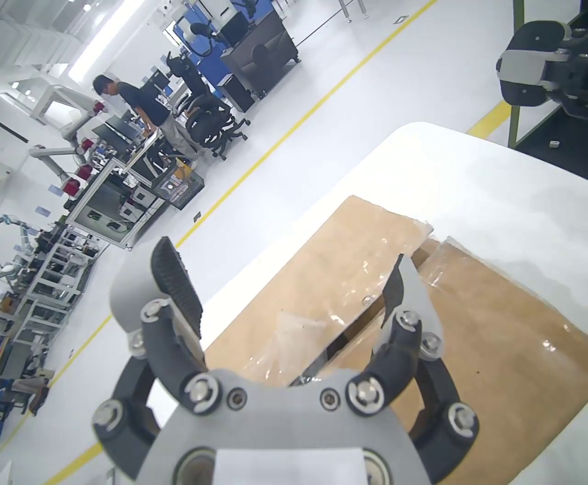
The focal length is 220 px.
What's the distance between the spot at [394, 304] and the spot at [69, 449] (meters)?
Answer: Somewhere around 3.236 meters.
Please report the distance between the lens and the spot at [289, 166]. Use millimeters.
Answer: Depth: 1857 millimeters.
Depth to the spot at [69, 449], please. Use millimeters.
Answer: The spot at [69, 449] sits about 1740 millimeters away.
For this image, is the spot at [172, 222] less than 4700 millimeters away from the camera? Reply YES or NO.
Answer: YES
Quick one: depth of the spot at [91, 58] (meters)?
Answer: Its depth is about 3.911 meters.
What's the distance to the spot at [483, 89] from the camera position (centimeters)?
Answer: Around 113.0 centimeters.
